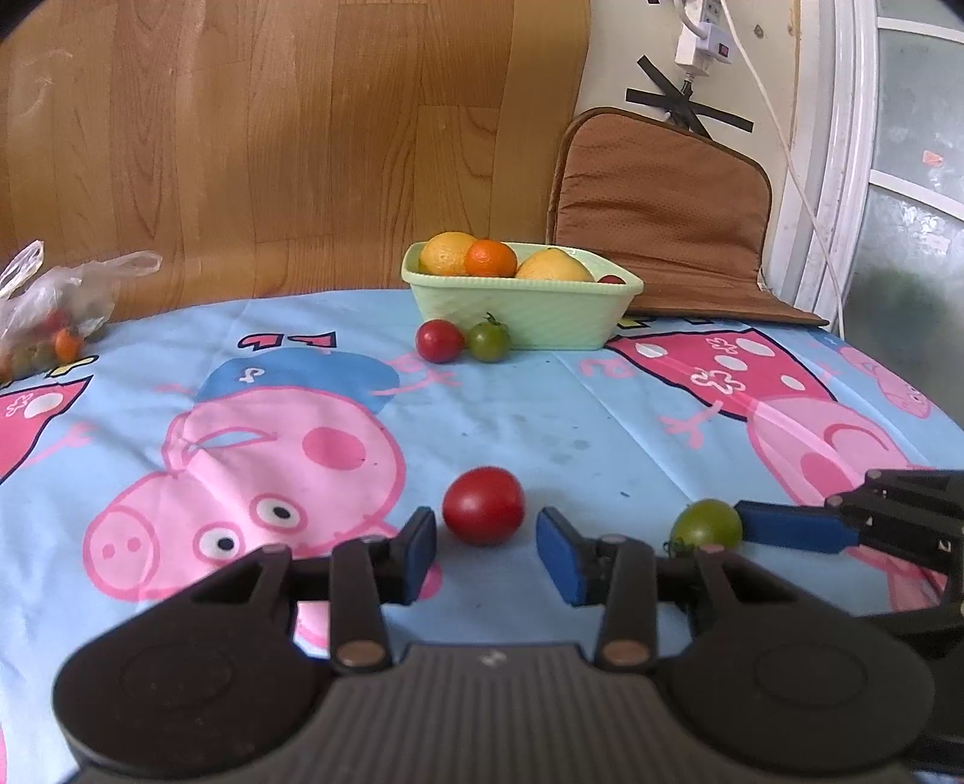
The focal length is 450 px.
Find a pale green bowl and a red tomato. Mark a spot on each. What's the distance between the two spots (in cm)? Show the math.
Pale green bowl: pixel (522, 306), depth ≈ 28.7 cm
Red tomato: pixel (484, 505), depth ≈ 15.0 cm
Offset across the image ≈ 10.3 cm
Depth offset = 28.7 − 15.0 = 13.7 cm
Distance = √(offset across the image² + depth offset²) = √(10.3² + 13.7²) = 17.1 cm
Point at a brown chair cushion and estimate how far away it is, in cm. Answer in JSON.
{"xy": [663, 205], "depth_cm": 50.2}
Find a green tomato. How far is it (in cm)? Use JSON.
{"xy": [707, 523], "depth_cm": 14.8}
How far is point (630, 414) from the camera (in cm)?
25.0
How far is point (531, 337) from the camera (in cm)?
30.6
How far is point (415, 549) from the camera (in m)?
0.117
